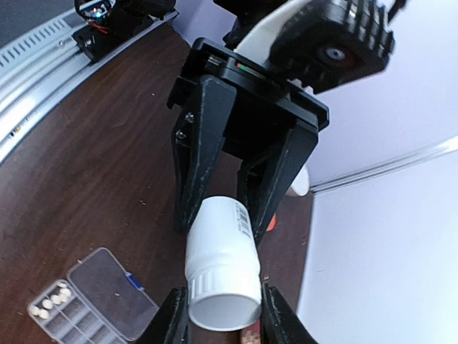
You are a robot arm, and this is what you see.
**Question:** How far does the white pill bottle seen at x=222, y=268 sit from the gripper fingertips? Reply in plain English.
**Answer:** Measured from the fingertips, the white pill bottle seen at x=222, y=268 is 17 millimetres away.

